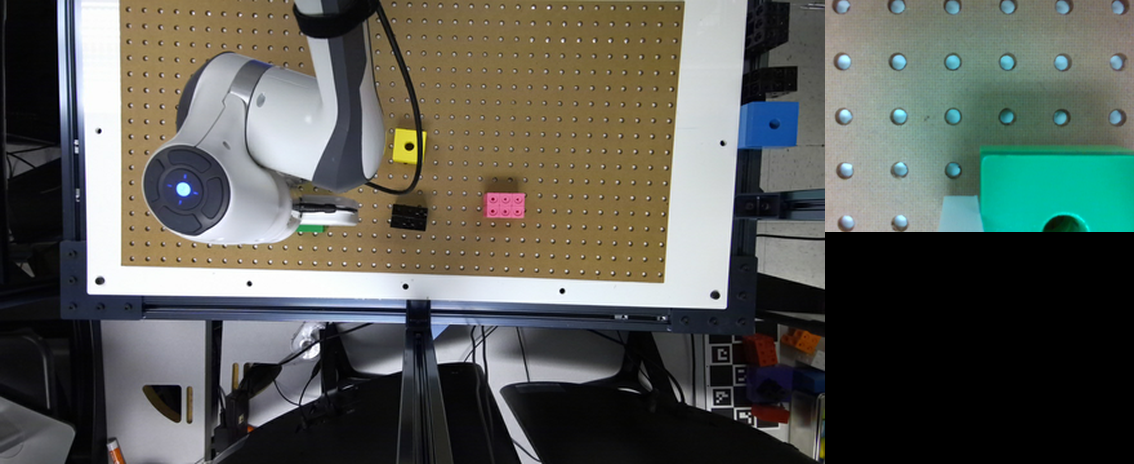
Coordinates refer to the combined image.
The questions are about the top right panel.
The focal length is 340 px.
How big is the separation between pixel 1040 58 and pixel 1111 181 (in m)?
0.064

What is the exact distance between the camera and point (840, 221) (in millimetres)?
161

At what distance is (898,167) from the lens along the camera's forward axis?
0.160 metres

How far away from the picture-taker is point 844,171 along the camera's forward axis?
0.160m

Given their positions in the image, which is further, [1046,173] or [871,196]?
[871,196]

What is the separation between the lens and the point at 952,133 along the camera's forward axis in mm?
159

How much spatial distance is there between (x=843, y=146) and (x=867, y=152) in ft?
0.038

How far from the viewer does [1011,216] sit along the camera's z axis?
0.396 ft

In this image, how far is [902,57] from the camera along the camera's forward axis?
0.158 meters

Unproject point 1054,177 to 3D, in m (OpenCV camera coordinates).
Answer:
(0.026, 0.022, 0.121)

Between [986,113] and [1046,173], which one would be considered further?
[986,113]

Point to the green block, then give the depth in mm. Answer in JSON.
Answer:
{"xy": [1061, 199], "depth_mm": 121}

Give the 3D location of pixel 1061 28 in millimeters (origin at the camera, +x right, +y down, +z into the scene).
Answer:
(37, -40, 157)

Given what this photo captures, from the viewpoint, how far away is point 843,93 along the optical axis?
0.515 feet

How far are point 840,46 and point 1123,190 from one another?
13.2 centimetres

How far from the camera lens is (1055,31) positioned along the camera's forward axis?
15.7cm

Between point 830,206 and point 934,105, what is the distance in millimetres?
68
